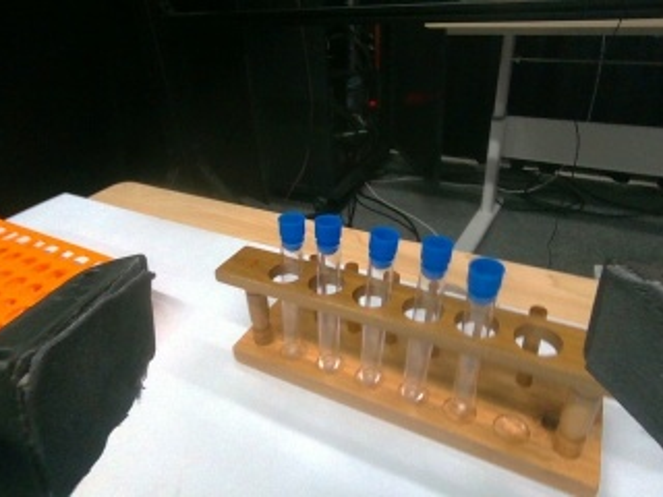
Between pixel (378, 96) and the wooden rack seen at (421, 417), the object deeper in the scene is pixel (378, 96).
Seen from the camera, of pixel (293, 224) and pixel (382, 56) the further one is pixel (382, 56).
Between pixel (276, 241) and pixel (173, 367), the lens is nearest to pixel (173, 367).
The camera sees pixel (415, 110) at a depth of 180.7 centimetres.
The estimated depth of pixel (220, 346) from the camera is 35.6 centimetres.
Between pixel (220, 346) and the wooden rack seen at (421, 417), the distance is 16.6 centimetres.
